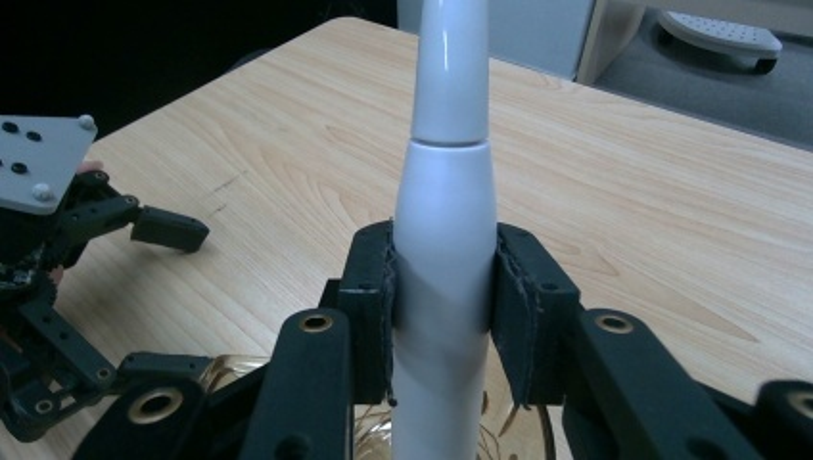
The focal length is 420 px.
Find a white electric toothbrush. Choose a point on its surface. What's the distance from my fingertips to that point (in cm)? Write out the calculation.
Where the fingertips would meet: at (438, 254), depth: about 11.2 cm
White electric toothbrush: at (443, 236), depth: about 8.6 cm
Forward = object depth - fingertip depth = 8.6 - 11.2 = -2.6 cm
Right of the fingertips: about -0.1 cm
Down from the fingertips: about -0.5 cm
Distance = sqrt(forward^2 + right^2 + down^2) = sqrt((-2.6)^2 + (-0.1)^2 + (-0.5)^2) = 2.6 cm
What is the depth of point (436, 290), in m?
0.089
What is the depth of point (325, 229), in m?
0.285
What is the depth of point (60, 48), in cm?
104.6
